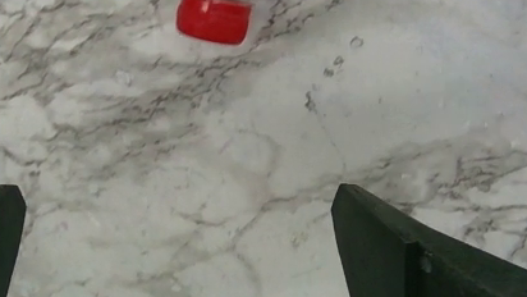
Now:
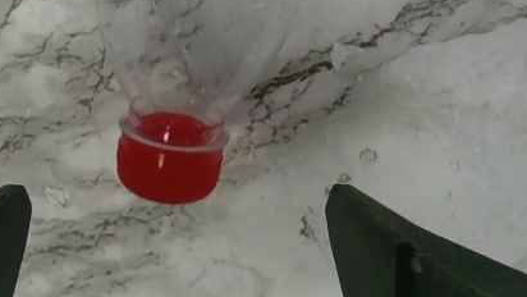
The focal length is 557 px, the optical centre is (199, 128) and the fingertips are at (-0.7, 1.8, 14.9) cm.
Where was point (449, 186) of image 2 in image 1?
[416, 66]
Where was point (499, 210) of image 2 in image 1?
[453, 86]
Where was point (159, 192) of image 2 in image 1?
[203, 32]
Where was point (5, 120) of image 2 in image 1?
[93, 17]
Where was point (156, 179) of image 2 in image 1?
[204, 22]
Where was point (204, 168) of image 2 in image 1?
[238, 18]
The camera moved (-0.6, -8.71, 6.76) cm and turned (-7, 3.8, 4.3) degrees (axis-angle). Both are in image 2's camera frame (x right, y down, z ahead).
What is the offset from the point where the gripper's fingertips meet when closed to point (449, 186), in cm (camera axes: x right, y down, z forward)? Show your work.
In image 1: (416, 66)
Lens distortion: small
Corrected for the turn = (416, 66) rotated by (7, -3.8, -4.3) degrees = (371, -17)
Shift in y = -17 − 186 = -203 px
Pixels from centre = -17 − 128 = -145 px
Depth = (focal length × move down − pixels from centre × move ahead) / shift = (557 × (-8.71) − (-145) × 6.76) / (-203) = (-4851.47 − (-980.2)) / (-203) = -3871.27 / (-203) = 19.1 cm
Right of the camera = (x − centre x) × depth / focal length = (449 − 199) × 19.1 / 557 = 8.6 cm
Down from the camera = (y − centre y) × depth / focal length = (186 − 128) × 19.1 / 557 = 2.0 cm
From the fingertips = (right, down, depth) − fingertips = (8.6, 2.0, 19.1) − (-0.7, 1.8, 14.9) = (9.3, 0.2, 4.2) cm
Would closing now pinch that exact spot? no
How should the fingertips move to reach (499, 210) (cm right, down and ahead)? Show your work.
In image 1: (453, 86)
Lens distortion: small
Corrected for the turn = (453, 86) rotated by (7, -3.8, -4.3) degrees = (408, 1)
Shift in y = 1 − 210 = -209 px
Pixels from centre = 1 − 128 = -127 px
Depth = (focal length × move down − pixels from centre × move ahead) / shift = (557 × (-8.71) − (-127) × 6.76) / (-209) = (-4851.47 − (-858.52)) / (-209) = -3992.95 / (-209) = 19.1 cm
Right of the camera = (x − centre x) × depth / focal length = (499 − 199) × 19.1 / 557 = 10.3 cm
Down from the camera = (y − centre y) × depth / focal length = (210 − 128) × 19.1 / 557 = 2.8 cm
From the fingertips = (right, down, depth) − fingertips = (10.3, 2.8, 19.1) − (-0.7, 1.8, 14.9) = (11.0, 1.0, 4.2) cm
Would closing now pinch that exact spot? no
